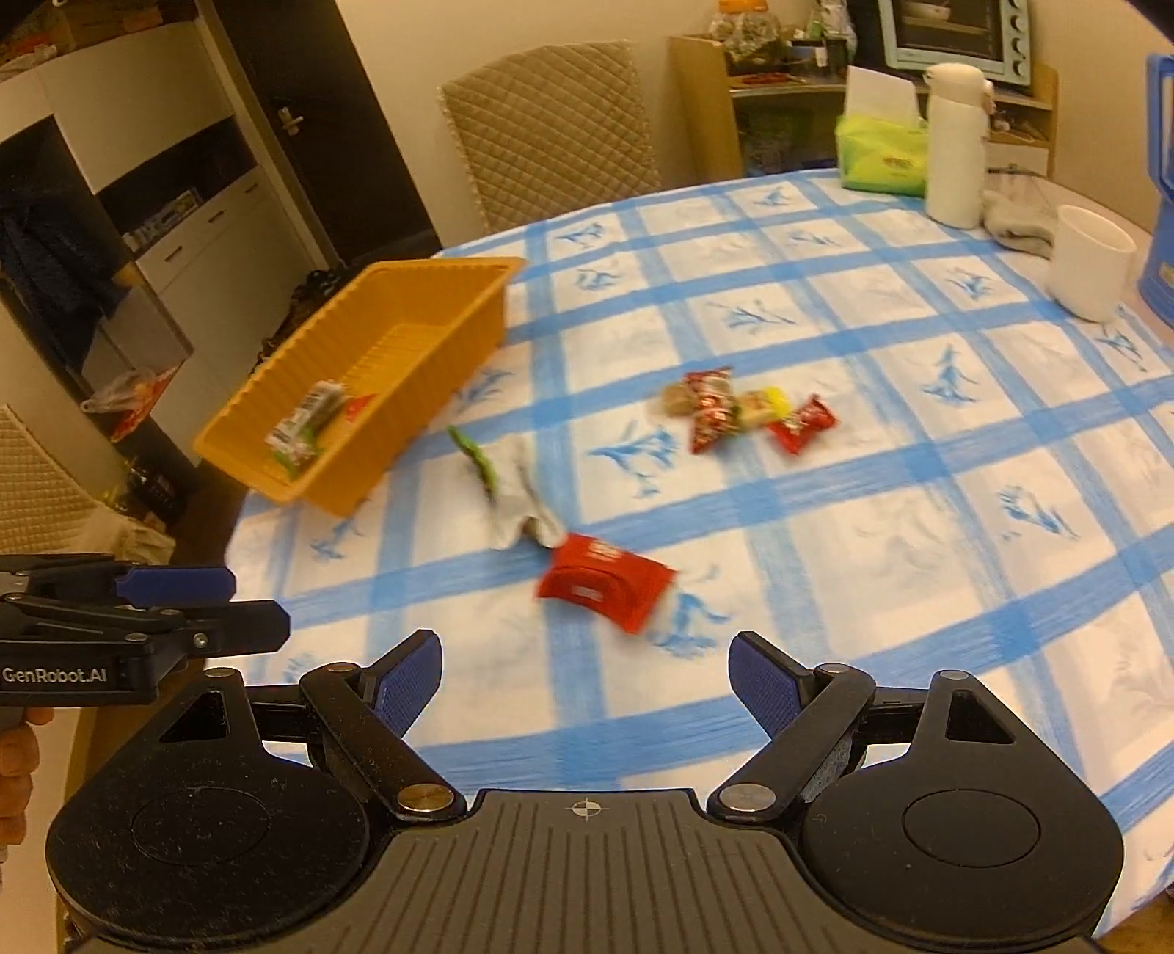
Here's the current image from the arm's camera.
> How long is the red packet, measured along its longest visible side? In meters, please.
0.061 meters
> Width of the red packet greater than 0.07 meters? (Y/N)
N
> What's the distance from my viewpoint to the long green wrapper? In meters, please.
0.319 meters
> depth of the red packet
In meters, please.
0.267 meters
